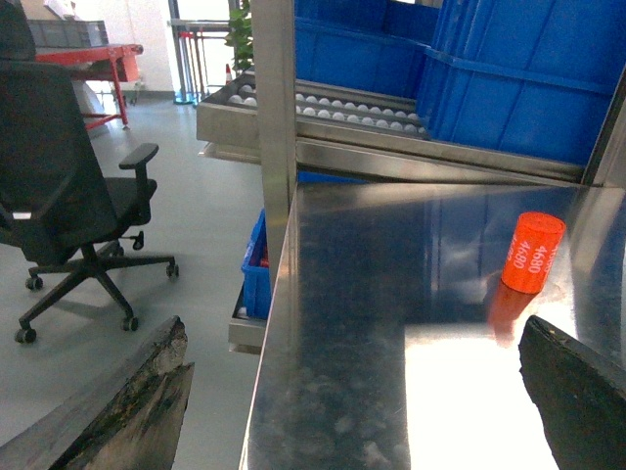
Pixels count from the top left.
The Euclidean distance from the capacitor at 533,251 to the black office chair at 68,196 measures 139.3 centimetres.
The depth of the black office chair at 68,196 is 130.5 centimetres.
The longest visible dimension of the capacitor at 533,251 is 9.5 centimetres.
